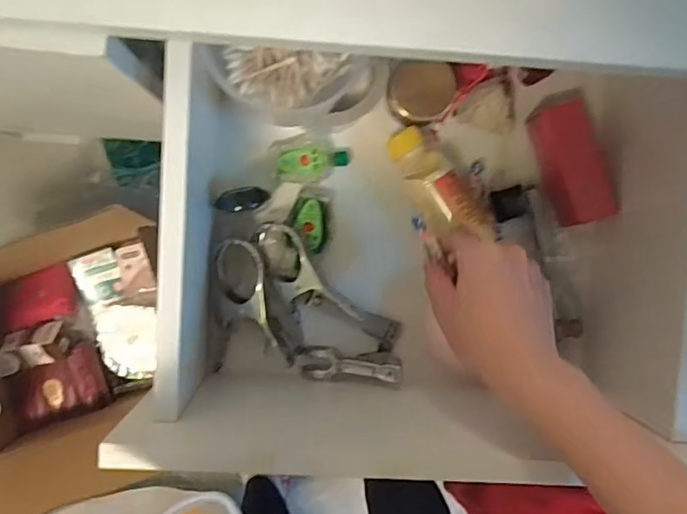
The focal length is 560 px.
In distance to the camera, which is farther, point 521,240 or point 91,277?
point 91,277

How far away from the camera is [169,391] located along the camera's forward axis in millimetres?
348

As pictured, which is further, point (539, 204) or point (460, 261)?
point (539, 204)

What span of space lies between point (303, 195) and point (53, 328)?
648mm

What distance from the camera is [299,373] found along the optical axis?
47.0 cm

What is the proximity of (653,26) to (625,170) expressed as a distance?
0.165 meters

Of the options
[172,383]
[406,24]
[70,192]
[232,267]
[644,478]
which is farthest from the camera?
[70,192]

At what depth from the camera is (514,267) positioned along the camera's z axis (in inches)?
13.53

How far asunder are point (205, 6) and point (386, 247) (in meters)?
0.253

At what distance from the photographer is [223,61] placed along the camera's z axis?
1.260 feet

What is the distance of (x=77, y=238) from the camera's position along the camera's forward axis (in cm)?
95.1

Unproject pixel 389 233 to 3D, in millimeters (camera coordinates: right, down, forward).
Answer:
(39, -20, 481)

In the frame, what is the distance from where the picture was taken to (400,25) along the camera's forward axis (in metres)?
0.310

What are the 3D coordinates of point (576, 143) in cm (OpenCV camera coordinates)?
(18.4, -9.0, 44.7)

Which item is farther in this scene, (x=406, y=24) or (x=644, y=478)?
(x=406, y=24)

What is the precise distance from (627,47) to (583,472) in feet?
0.747

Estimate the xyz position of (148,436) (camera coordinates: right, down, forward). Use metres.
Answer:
(-0.118, 0.109, 0.340)

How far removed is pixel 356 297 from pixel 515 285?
16.7cm

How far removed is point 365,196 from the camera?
478 millimetres

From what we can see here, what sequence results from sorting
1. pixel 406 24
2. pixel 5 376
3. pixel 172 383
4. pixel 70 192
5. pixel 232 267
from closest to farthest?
pixel 406 24, pixel 172 383, pixel 232 267, pixel 5 376, pixel 70 192

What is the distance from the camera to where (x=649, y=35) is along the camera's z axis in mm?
304

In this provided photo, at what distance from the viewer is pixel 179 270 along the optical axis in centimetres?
34.6

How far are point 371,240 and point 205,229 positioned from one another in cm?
14.1
